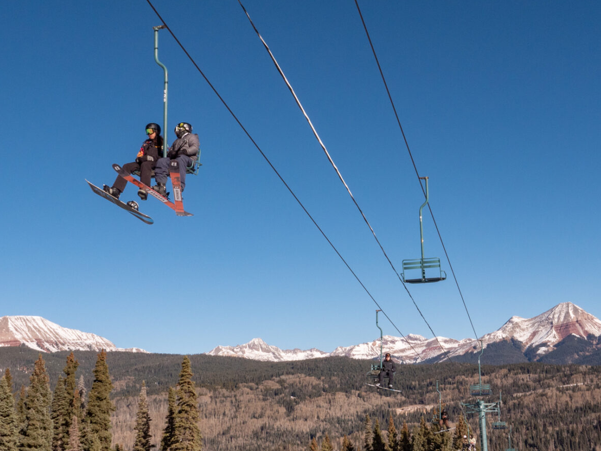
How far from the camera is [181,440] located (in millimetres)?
49282

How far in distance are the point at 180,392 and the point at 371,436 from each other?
36.8 metres

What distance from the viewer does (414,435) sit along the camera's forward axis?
67.2 m

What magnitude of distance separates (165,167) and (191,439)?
4297cm

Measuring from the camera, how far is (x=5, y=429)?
4477 cm

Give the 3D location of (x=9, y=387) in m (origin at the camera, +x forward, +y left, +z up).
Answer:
(47.66, 21.70, -12.35)

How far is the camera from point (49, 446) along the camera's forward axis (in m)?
51.5

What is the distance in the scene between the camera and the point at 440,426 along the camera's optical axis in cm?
5421

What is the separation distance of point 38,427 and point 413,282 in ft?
136

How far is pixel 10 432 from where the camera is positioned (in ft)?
148

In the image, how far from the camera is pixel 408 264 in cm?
1954

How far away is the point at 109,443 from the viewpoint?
58.3 meters

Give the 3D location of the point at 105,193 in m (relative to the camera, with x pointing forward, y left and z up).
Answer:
(10.68, 3.27, 0.51)

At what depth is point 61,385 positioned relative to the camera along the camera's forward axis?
58411 millimetres

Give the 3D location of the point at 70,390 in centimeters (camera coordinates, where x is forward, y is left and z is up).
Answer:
(5742, 2092, -1540)

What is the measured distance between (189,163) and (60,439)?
50.6m

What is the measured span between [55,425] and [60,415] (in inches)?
37.4

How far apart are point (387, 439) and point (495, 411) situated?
45.4 m
